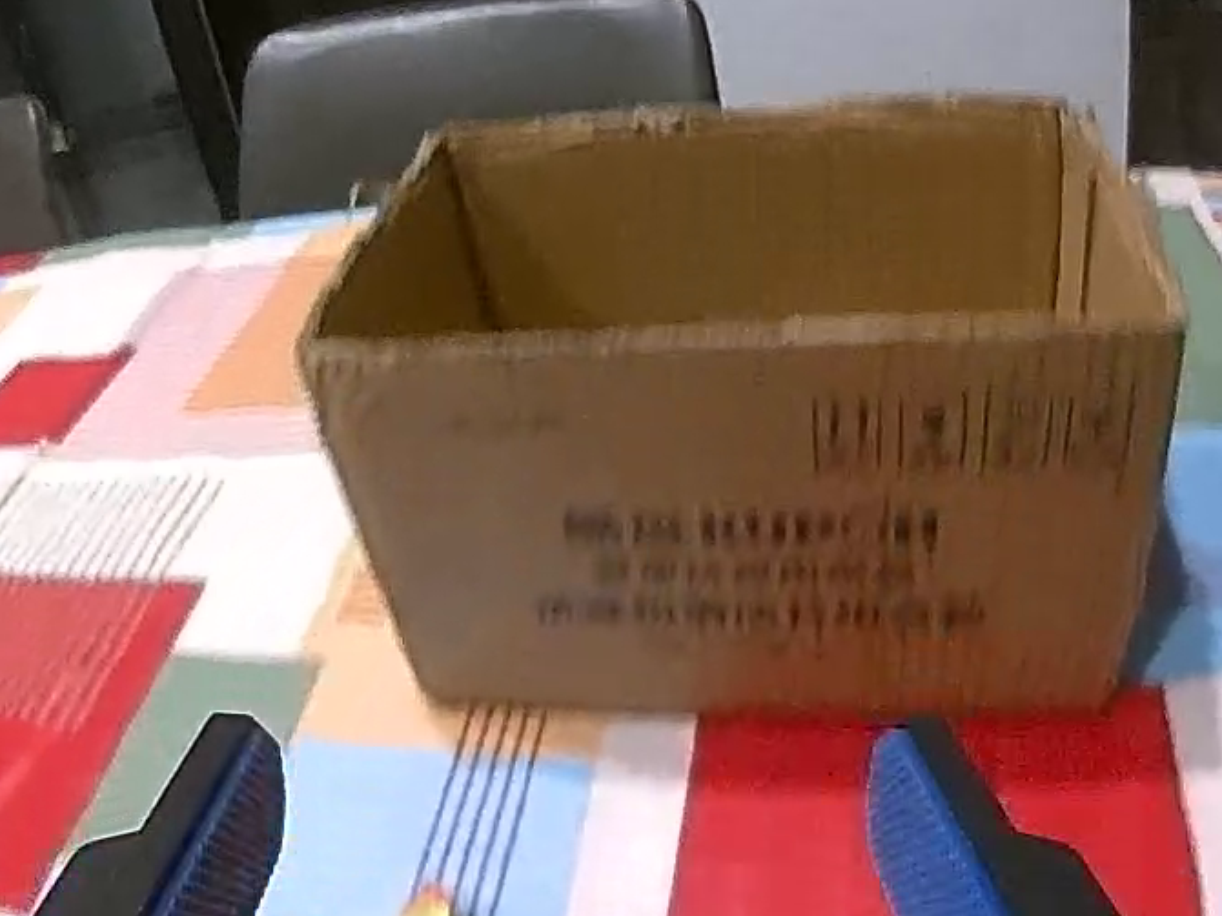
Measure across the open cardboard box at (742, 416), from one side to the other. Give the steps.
True span ≈ 20.2 cm
Edge pixels: (734, 112), (751, 711)
Span in the image = √((751 − 734)² + (711 − 112)²) = 599 px
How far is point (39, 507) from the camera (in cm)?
53.0
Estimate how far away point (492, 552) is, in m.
0.322
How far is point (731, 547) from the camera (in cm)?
30.3
